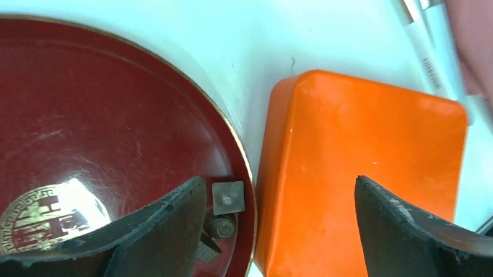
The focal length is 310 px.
**Question:** Taking the gold emblem as reference, does the orange box @ [354, 127] lie to the right or left of it in the picture?
**Answer:** right

**Question:** Please state whether the orange box @ [354, 127] is down or up from the gold emblem in the image frame.
**Answer:** up

